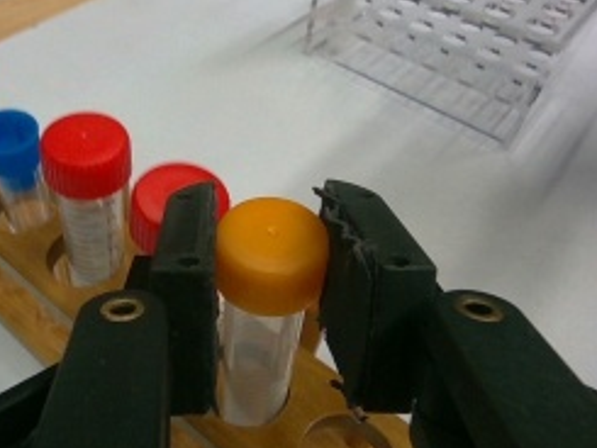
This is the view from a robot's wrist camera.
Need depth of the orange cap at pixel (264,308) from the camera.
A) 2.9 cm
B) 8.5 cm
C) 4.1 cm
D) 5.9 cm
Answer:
B
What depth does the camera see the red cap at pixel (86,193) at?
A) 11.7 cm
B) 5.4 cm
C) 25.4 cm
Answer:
A
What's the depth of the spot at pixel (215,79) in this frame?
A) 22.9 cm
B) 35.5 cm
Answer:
B
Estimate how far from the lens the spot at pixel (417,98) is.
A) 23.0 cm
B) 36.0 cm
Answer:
B
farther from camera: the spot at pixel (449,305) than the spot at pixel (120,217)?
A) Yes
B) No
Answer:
B
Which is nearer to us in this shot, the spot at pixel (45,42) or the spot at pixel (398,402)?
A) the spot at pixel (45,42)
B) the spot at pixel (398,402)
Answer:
B
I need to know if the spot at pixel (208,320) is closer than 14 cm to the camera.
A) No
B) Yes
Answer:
B
